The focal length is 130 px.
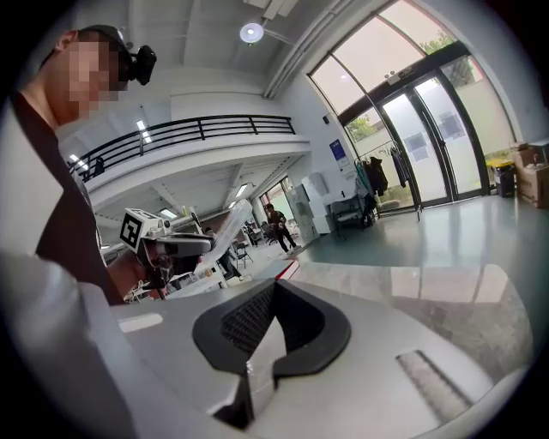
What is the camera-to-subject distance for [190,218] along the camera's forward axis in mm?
1891

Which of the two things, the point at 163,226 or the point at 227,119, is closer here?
the point at 163,226

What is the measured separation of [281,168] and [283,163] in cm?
21.9

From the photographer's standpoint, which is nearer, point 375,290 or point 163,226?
point 163,226

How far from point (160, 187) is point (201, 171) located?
0.954m

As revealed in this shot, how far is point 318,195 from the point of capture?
324.6 cm

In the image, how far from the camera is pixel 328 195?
3343mm

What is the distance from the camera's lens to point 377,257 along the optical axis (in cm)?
147.2

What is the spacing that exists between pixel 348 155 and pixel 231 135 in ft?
8.900

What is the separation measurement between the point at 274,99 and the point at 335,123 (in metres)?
2.505

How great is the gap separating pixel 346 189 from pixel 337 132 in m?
1.396

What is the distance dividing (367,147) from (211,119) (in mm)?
3618

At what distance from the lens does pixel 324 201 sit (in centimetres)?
325.4

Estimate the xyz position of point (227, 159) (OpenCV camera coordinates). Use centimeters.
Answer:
(-94.4, -104.7, 224.6)

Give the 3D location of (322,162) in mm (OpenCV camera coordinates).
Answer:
(1216, -1427, 3248)

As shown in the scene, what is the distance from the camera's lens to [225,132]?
8.208 feet

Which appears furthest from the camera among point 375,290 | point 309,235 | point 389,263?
point 309,235

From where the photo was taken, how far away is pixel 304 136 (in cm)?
325.7

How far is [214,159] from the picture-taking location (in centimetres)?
211.4

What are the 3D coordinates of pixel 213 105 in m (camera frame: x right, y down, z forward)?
(-1.645, -2.811, 2.496)

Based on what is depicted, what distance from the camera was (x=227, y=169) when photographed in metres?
3.170

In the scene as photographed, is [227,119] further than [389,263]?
Yes

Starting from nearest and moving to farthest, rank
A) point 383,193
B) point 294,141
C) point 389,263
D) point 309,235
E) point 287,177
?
point 389,263
point 383,193
point 294,141
point 309,235
point 287,177
